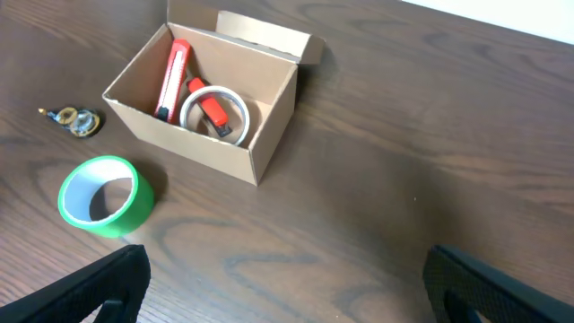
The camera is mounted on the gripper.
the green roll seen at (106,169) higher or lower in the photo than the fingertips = Higher.
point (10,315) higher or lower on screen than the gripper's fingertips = Lower.
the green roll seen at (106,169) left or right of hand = Left.
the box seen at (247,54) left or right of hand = Left.
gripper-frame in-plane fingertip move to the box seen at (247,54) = Left by 0.050 m, then up by 0.039 m.
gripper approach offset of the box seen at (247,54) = 0.331 m.
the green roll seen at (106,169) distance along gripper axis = 0.256 m.
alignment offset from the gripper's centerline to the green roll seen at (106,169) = Left by 0.228 m, then down by 0.092 m.
